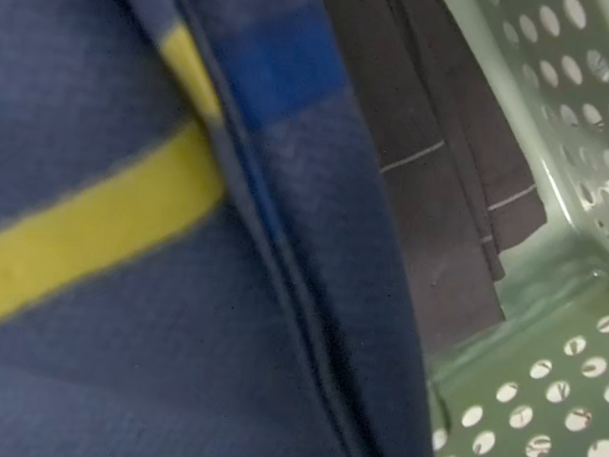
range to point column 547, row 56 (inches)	6
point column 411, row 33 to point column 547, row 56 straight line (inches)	2
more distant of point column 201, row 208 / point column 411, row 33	point column 411, row 33
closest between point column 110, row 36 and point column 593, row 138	point column 110, row 36
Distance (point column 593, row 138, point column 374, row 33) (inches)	3
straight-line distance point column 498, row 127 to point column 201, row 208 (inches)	6
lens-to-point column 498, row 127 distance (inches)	8
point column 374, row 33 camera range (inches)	7
